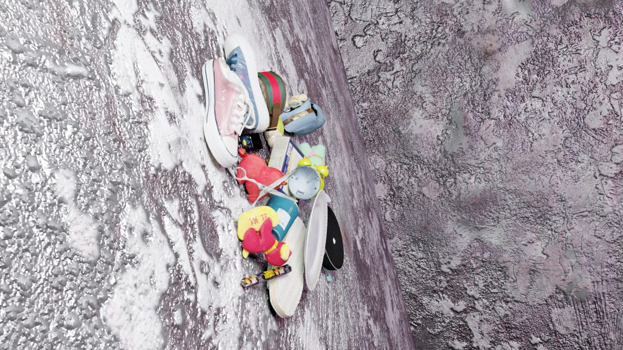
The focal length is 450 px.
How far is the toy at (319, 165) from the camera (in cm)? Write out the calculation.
Edges: (301, 143), (322, 188)
Physical size across the view ≈ 14.6 cm
Size in pixels = √((322 − 301)² + (188 − 143)²) = 50 px
Depth = focal length × physical size ÷ size in pixels = 450 × 14.6 ÷ 50 = 131.4 cm
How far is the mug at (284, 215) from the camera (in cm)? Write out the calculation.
Edges: (281, 197), (281, 241)
Physical size across the view ≈ 9.8 cm
Size in pixels = 241 − 197 = 44 px
Depth = focal length × physical size ÷ size in pixels = 450 × 9.8 ÷ 44 = 100.2 cm
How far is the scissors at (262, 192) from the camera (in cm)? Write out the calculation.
Edges: (233, 175), (291, 175)
Physical size across the view ≈ 11.9 cm
Size in pixels = 291 − 233 = 58 px
Depth = focal length × physical size ÷ size in pixels = 450 × 11.9 ÷ 58 = 92.3 cm
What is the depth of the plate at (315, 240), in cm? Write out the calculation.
Edges: (320, 190), (311, 290)
Physical size across the view ≈ 24.2 cm
Size in pixels = √((320 − 311)² + (290 − 190)²) = 100 px
Depth = focal length × physical size ÷ size in pixels = 450 × 24.2 ÷ 100 = 108.9 cm
